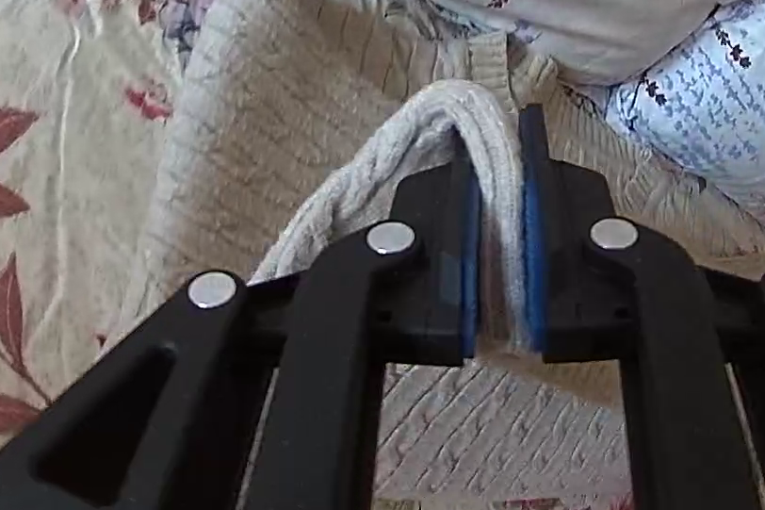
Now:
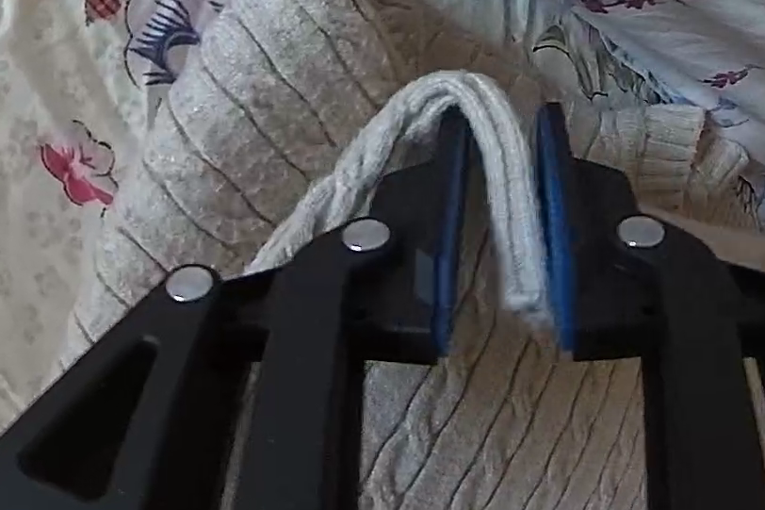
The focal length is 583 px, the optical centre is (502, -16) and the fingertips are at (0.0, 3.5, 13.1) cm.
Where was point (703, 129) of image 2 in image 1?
[509, 43]
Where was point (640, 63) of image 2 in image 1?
[448, 8]
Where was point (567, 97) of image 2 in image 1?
[415, 41]
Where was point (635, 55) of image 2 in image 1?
[442, 2]
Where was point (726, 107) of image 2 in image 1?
[523, 27]
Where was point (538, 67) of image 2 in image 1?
[389, 24]
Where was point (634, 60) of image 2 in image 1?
[444, 7]
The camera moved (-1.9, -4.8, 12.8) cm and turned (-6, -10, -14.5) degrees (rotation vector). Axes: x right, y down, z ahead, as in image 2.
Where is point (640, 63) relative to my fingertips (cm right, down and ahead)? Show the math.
Match in image 1: (448, 8)
Lens distortion: small
With the camera's turn undone = (448, 8) rotated by (6, 10, 14.5) degrees = (552, -54)
Parallax in y = -54 − 63 = -117 px
Pixels from centre = -54 − (-16) = -38 px
Depth = (focal length × move down − pixels from centre × move ahead) / parallax = (583 × (-4.8) − (-38) × 12.8) / (-117) = (-2798.4 − (-486.4)) / (-117) = -2312 / (-117) = 19.8 cm
Right of the camera ≈ 4.8 cm
Down from the camera ≈ 2.8 cm
From the fingertips = (right, down, depth) − fingertips = (4.8, 2.8, 19.8) − (0.0, 3.5, 13.1) = (4.8, -0.7, 6.7) cm
Is that point where the fingertips would close? no
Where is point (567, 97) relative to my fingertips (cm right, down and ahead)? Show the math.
Match in image 1: (415, 41)
Lens distortion: small
With the camera's turn undone = (415, 41) rotated by (6, 10, 14.5) degrees = (513, -31)
Parallax in y = -31 − 97 = -128 px
Pixels from centre = -31 − (-16) = -15 px
Depth = (focal length × move down − pixels from centre × move ahead) / parallax = (583 × (-4.8) − (-15) × 12.8) / (-128) = (-2798.4 − (-192)) / (-128) = -2606.4 / (-128) = 20.4 cm
Right of the camera = (x − centre x) × depth / focal length = (567 − 502) × 20.4 / 583 = 2.3 cm
Down from the camera = (y − centre y) × depth / focal length = (97 − (-16)) × 20.4 / 583 = 4.0 cm
From the fingertips = (right, down, depth) − fingertips = (2.3, 4.0, 20.4) − (0.0, 3.5, 13.1) = (2.3, 0.5, 7.3) cm
Is that point where the fingertips would close? no
